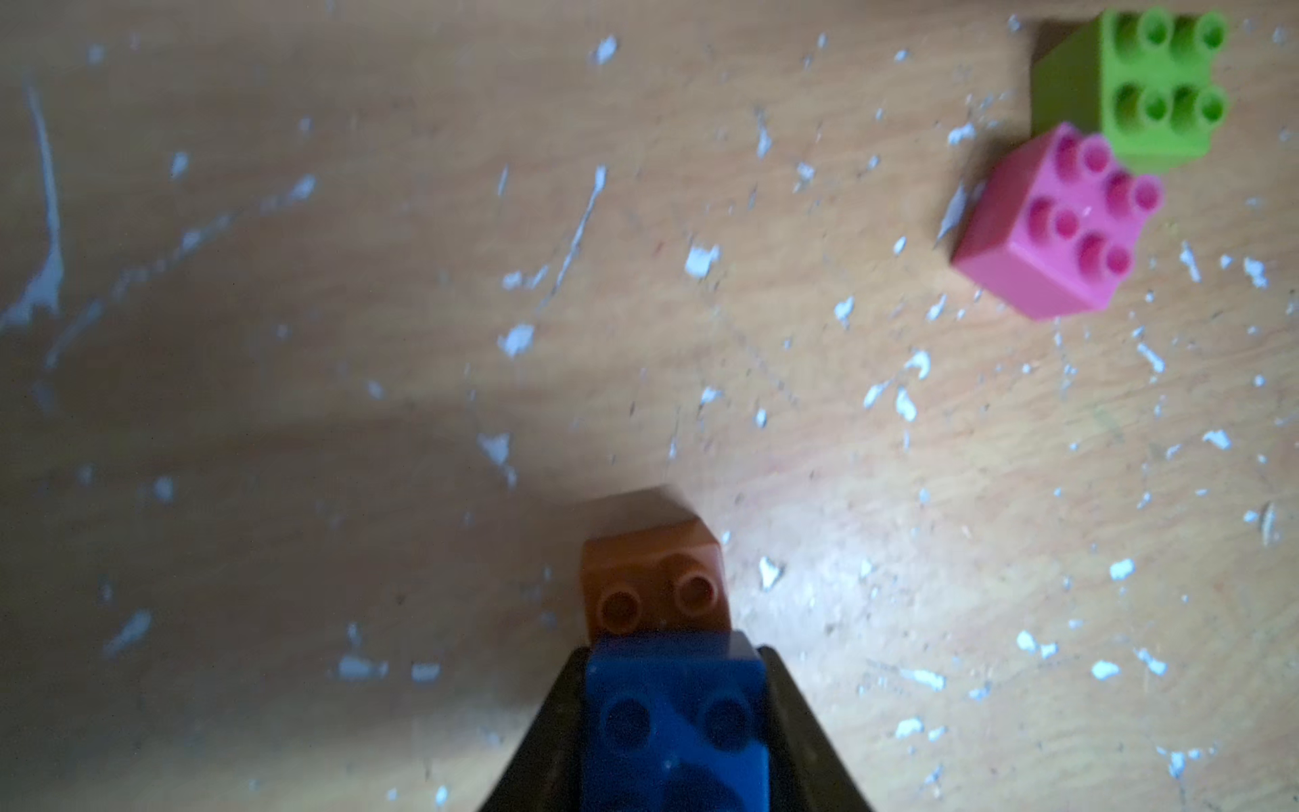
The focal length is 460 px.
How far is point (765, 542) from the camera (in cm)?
12.3
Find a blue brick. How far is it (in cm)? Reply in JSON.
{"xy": [672, 732], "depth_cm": 7.2}
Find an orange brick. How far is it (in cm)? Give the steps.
Pixel: (653, 584)
Edges: (581, 591), (722, 573)
Apparent span = √((722 − 581)² + (591 − 573)²) = 142 px
Physical span ≈ 3.0 cm
Distance from the camera = focal length × physical span ÷ apparent span = 460 × 3.0 ÷ 142 = 9.7 cm
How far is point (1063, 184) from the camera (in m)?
0.109
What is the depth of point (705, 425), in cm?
11.9
